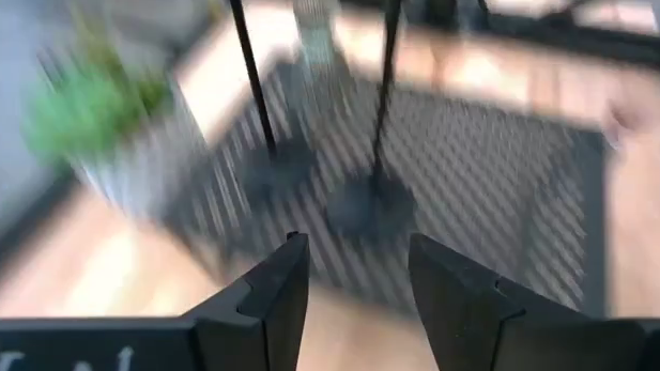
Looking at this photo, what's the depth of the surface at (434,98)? 32.0 centimeters
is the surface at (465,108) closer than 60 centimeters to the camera Yes
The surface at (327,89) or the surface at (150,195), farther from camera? The surface at (150,195)
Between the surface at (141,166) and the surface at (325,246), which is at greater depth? The surface at (141,166)
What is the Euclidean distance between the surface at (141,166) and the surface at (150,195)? 4.4 centimeters
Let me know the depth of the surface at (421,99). 31.9 centimeters
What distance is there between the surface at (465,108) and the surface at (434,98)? 2.9 centimeters
